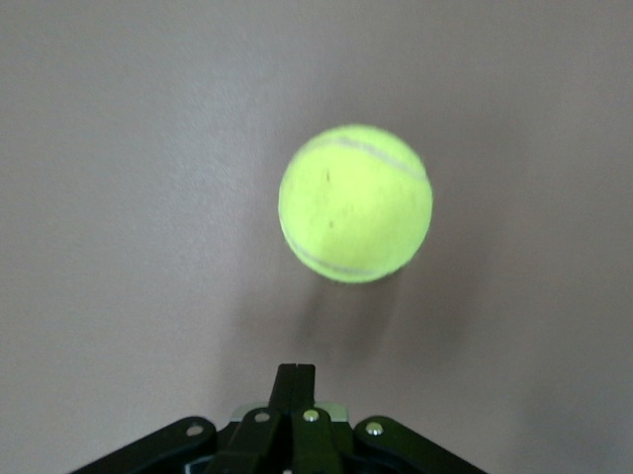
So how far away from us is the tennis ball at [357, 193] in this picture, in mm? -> roughly 137mm
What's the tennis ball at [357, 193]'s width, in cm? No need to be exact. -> roughly 6cm
